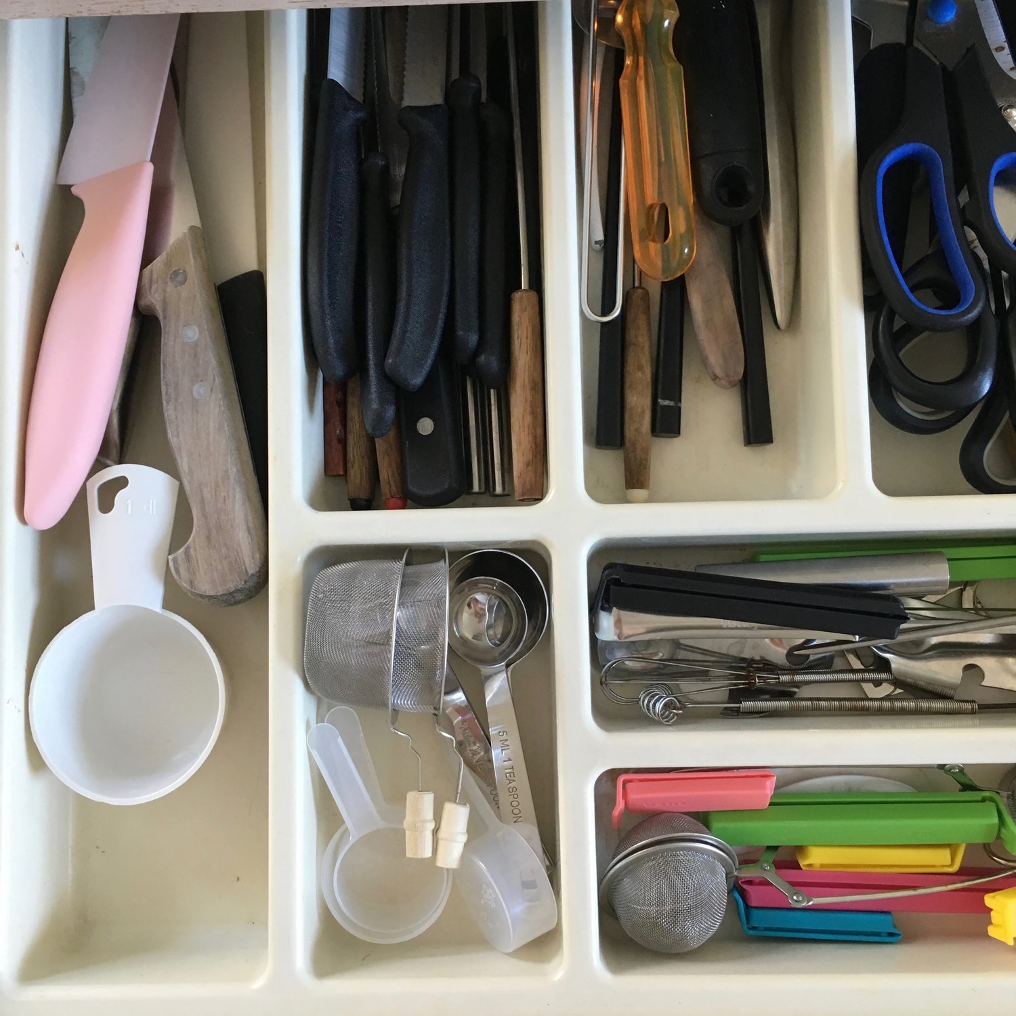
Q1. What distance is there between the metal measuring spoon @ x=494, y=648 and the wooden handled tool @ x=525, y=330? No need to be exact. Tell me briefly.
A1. Just about 11 centimeters.

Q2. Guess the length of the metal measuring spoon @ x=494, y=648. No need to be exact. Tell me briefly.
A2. I'd say 11 centimeters.

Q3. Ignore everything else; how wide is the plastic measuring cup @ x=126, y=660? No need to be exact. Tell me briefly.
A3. Somewhere near 6 centimeters.

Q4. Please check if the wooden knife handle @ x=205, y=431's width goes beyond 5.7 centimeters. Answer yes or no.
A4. No.

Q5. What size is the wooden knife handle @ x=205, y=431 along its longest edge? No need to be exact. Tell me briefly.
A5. I'd guess 12 centimeters.

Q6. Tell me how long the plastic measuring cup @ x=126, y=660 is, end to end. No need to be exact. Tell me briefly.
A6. Best guess, 12 centimeters.

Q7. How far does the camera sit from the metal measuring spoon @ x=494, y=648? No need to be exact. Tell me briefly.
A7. 48 centimeters.

